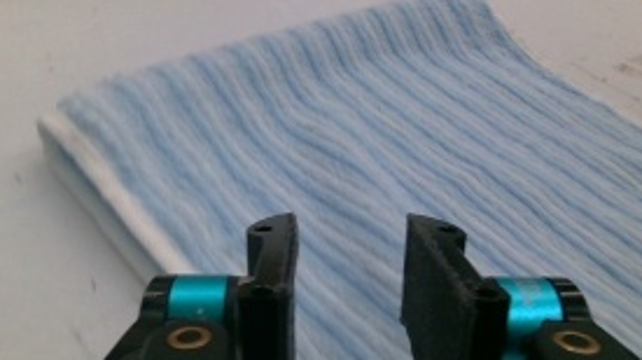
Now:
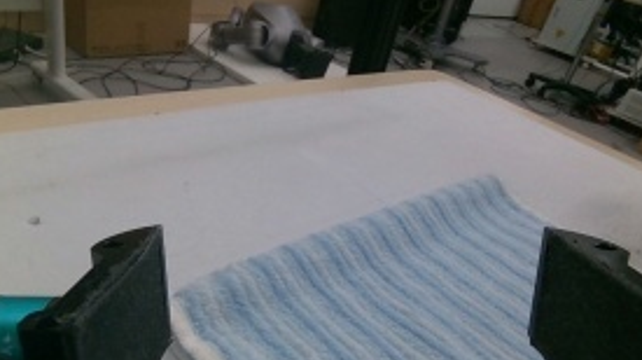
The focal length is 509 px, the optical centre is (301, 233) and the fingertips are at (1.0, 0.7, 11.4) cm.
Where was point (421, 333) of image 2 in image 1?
[323, 145]
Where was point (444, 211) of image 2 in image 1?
[386, 25]
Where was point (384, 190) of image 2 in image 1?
[324, 6]
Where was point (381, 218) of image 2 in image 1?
[308, 31]
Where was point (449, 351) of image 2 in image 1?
[350, 160]
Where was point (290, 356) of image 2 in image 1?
[180, 162]
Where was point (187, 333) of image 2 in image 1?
[69, 134]
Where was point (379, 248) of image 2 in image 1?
[298, 63]
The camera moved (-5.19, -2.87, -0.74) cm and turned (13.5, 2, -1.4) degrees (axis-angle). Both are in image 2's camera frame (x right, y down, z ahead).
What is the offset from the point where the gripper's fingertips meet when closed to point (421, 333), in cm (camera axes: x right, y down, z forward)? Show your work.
In image 1: (323, 145)
Lens distortion: small
Without the rotation = (323, 145) rotated by (-13.5, -2, 1.4) degrees = (306, 266)
Parallax in x = 306 - 421 = -115 px
Pixels from centre = 306 - 301 = 5 px
Depth = (focal length * move right - pixels from centre * move ahead) / parallax = (509 * (-5.19) - 5 * (-0.74)) / (-115) = (-2641.71 - (-3.7)) / (-115) = -2638.01 / (-115) = 22.9 cm
Right of the camera = (x - centre x) * depth / focal length = (421 - 301) * 22.9 / 509 = 5.4 cm
Down from the camera = (y - centre y) * depth / focal length = (333 - 233) * 22.9 / 509 = 4.5 cm
Offset = (right, down, depth) - fingertips = (5.4, 4.5, 22.9) - (1.0, 0.7, 11.4) = (4.4, 3.8, 11.5) cm
Would the fingertips close on that exact spot? no
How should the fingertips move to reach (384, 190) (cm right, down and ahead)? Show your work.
In image 1: (324, 6)
Lens distortion: small
Without the rotation = (324, 6) rotated by (-13.5, -2, 1.4) degrees = (309, 139)
Parallax in x = 309 - 384 = -75 px
Pixels from centre = 309 - 301 = 8 px
Depth = (focal length * move right - pixels from centre * move ahead) / parallax = (509 * (-5.19) - 8 * (-0.74)) / (-75) = (-2641.71 - (-5.92)) / (-75) = -2635.79 / (-75) = 35.1 cm
Right of the camera = (x - centre x) * depth / focal length = (384 - 301) * 35.1 / 509 = 5.7 cm
Down from the camera = (y - centre y) * depth / focal length = (190 - 233) * 35.1 / 509 = -3.0 cm
Offset = (right, down, depth) - fingertips = (5.7, -3.0, 35.1) - (1.0, 0.7, 11.4) = (4.7, -3.7, 23.7) cm
Would the fingertips close on that exact spot? no
